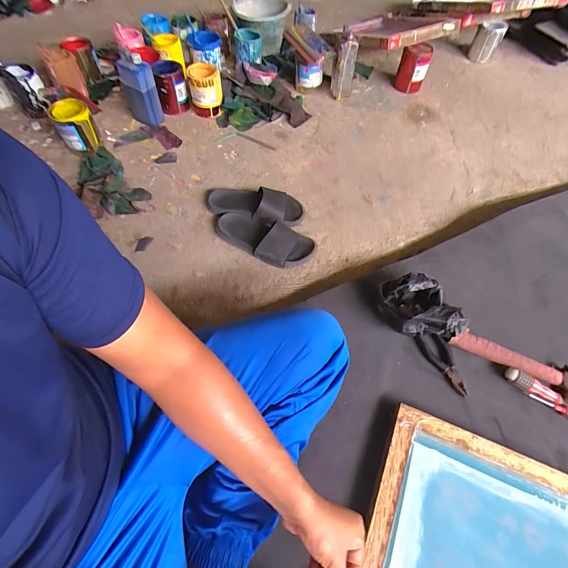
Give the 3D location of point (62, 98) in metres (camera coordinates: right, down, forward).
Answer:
(-0.593, -0.497, 0.878)

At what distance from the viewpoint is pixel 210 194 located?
0.91m

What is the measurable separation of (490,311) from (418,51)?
90.8 cm

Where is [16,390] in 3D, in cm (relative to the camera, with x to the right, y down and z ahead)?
(-20.5, 8.2, 25.1)

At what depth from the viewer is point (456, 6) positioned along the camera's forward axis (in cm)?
115.5

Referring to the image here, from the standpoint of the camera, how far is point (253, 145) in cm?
105.8

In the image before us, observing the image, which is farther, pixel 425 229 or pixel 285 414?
pixel 425 229

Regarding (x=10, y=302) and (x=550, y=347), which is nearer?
(x=10, y=302)

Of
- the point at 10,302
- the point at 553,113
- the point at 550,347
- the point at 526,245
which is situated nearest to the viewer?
the point at 10,302

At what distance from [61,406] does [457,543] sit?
0.65 meters

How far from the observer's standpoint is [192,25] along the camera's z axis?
1.08 metres

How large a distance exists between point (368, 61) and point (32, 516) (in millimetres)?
1553

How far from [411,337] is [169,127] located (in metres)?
0.95

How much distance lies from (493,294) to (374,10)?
1.25 m

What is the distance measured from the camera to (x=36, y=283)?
25.3 centimetres

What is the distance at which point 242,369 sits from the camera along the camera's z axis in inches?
20.71

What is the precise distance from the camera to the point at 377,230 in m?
0.94

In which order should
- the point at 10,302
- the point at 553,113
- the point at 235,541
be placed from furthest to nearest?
1. the point at 553,113
2. the point at 235,541
3. the point at 10,302

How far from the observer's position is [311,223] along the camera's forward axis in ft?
3.06

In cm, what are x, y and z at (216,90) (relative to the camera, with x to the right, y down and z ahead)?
(-20.7, -59.4, 100.8)

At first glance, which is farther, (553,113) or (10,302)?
(553,113)

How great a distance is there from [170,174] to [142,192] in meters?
0.10

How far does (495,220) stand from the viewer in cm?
86.0
